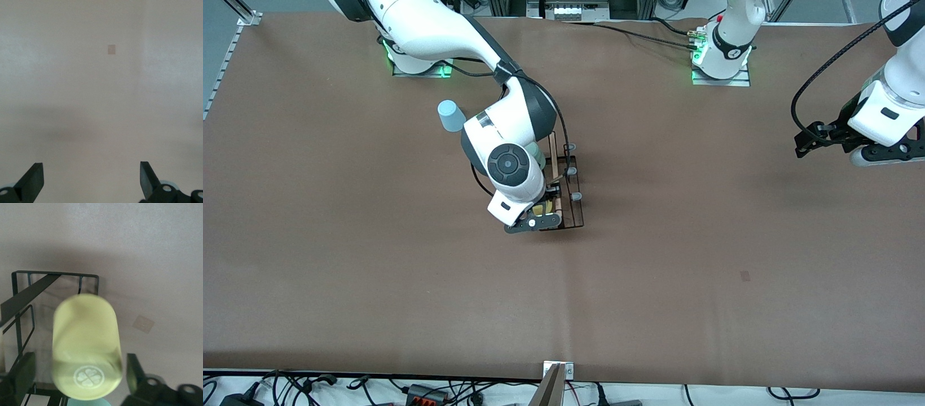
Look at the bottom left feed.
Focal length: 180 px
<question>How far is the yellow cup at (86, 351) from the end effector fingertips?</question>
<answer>0.022 metres.</answer>
